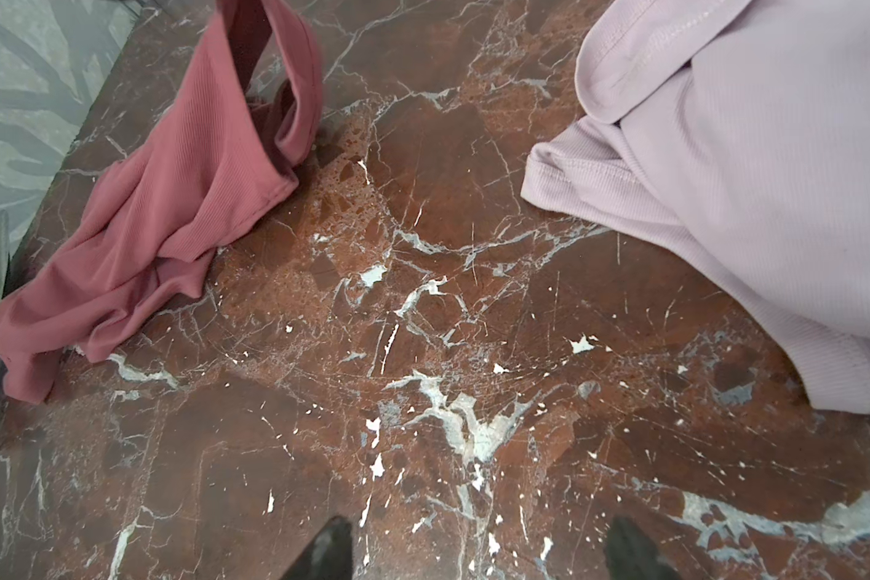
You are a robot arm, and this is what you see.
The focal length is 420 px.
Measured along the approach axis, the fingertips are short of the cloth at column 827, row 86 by 107 mm.
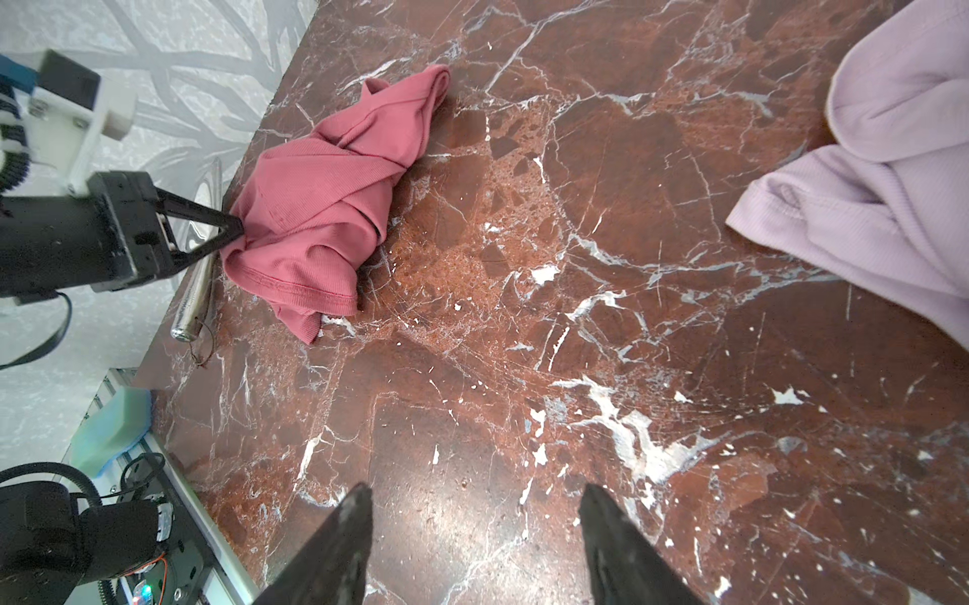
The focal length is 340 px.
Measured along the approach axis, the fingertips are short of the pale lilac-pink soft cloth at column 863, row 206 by 112 mm.
